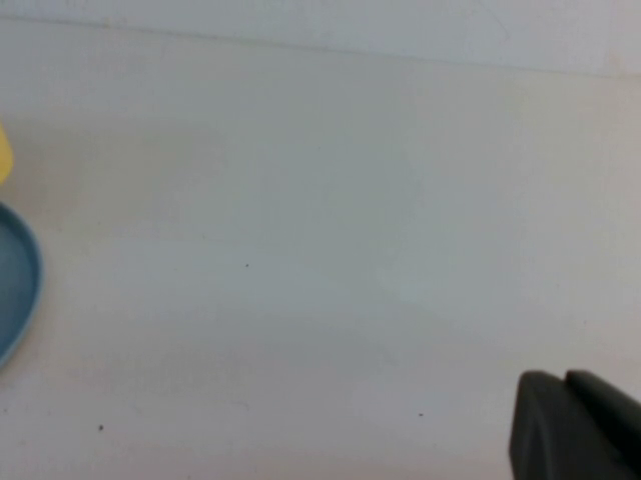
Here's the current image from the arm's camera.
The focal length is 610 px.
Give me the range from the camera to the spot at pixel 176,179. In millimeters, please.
Looks like 394 mm.
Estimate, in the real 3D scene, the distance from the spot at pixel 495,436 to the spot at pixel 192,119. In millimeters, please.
The distance is about 306 mm.
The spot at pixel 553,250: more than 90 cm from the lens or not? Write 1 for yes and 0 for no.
0
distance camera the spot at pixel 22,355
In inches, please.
The spot at pixel 22,355 sits about 11.0 in away.
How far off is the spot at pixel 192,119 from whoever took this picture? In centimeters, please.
I'd say 45.3 cm.
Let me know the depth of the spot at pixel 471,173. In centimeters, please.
Depth: 44.6 cm.
